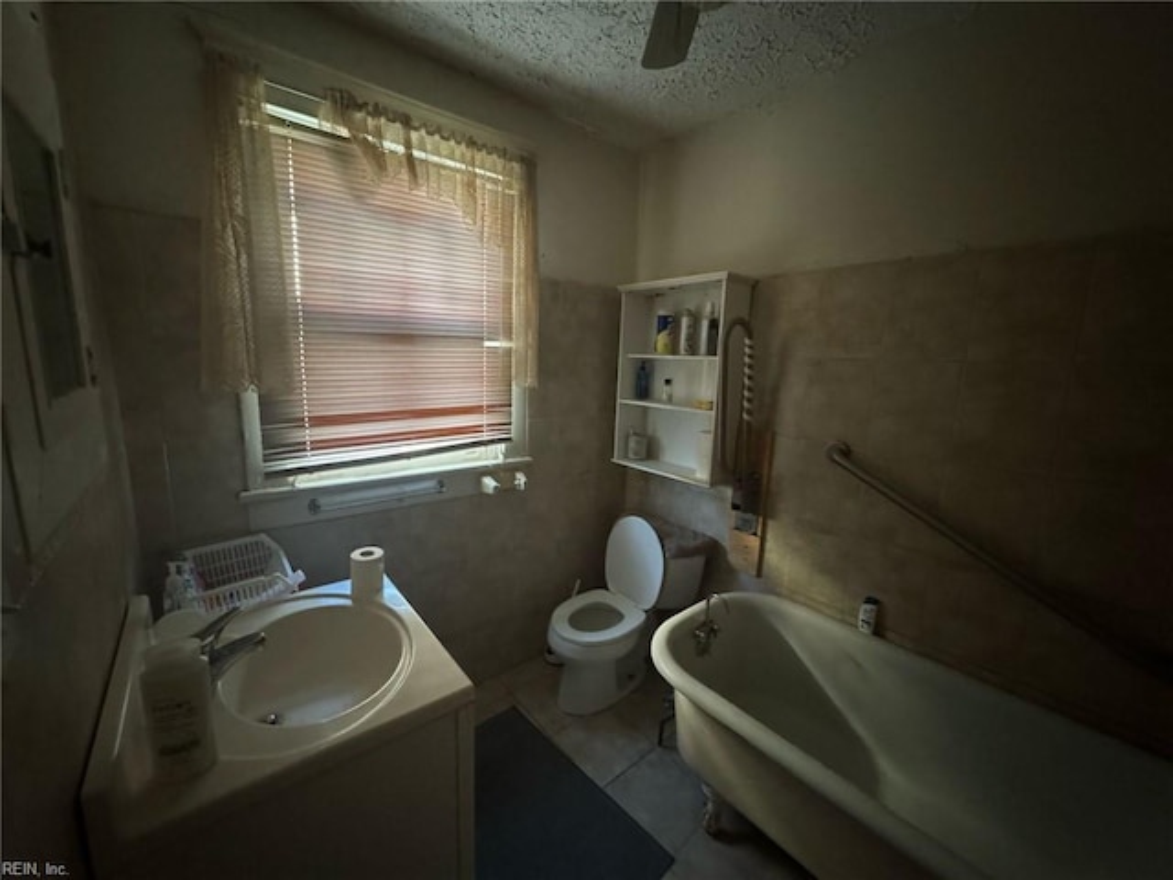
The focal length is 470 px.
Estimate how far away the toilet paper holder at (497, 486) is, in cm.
211.1
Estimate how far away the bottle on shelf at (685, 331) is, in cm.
210.0
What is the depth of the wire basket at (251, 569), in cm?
146.7
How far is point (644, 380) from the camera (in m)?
2.389
